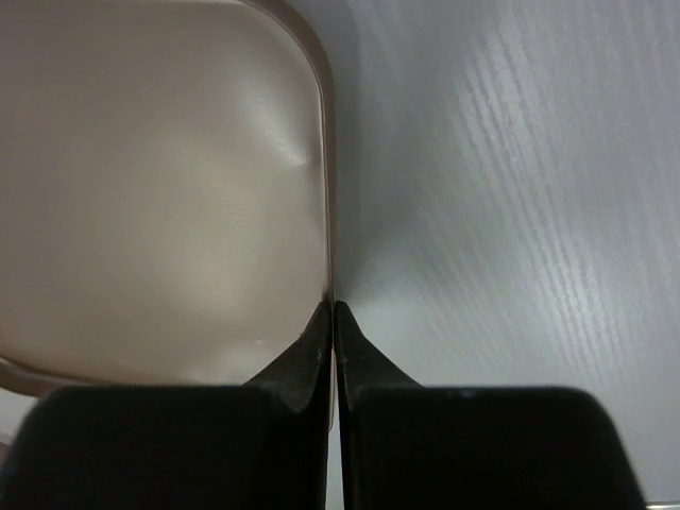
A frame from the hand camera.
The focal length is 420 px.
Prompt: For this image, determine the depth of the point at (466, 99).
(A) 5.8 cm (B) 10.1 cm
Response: B

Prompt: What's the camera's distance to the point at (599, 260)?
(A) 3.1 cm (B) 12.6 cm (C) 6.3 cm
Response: B

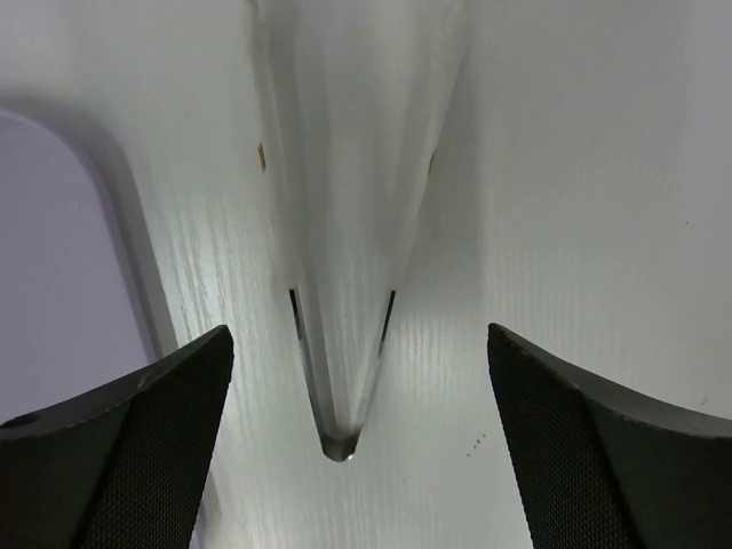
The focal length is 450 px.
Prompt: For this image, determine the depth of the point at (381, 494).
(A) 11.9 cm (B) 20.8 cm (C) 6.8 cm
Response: B

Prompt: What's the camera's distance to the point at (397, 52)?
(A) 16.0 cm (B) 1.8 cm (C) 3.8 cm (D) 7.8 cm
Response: A

